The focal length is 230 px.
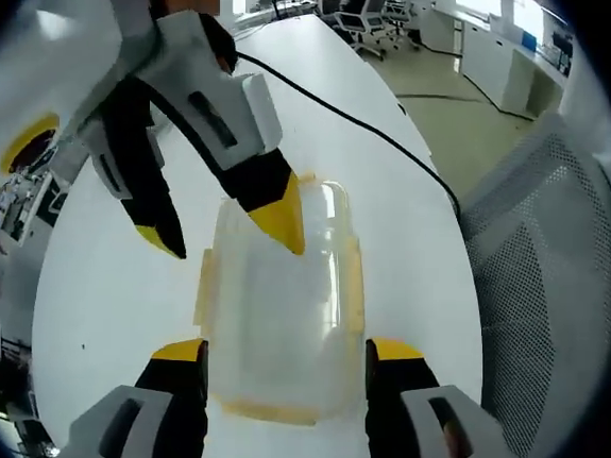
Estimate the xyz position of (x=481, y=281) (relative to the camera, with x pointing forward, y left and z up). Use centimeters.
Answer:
(20.0, -20.9, -5.9)

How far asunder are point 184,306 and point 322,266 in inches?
6.68

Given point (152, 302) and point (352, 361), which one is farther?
point (152, 302)

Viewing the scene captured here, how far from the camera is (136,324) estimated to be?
229mm

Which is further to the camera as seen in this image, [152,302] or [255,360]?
[152,302]

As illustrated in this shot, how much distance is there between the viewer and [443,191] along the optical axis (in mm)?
233

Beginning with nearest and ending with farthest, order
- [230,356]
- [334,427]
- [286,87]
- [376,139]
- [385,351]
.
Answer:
[385,351] < [334,427] < [230,356] < [376,139] < [286,87]

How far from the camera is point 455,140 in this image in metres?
1.309

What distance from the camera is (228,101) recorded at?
64 millimetres

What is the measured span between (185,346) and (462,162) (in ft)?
5.552

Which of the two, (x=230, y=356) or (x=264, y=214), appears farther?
(x=230, y=356)

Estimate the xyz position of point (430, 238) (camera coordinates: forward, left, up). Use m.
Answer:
(0.210, -0.132, -0.009)

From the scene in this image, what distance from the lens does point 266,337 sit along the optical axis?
19.7cm

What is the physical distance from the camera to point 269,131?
76 mm

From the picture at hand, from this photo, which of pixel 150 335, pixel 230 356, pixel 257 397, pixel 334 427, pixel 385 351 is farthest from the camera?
pixel 150 335

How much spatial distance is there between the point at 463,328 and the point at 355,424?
135 millimetres

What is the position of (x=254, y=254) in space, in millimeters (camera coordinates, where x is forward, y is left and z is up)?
(240, 56, -28)

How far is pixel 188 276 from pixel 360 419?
0.809ft

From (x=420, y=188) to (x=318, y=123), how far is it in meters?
0.186

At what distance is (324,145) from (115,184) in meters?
0.263

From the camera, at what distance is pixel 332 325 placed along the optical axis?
192mm

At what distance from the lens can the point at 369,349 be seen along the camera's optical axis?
3.72 inches

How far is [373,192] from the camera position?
0.250 meters
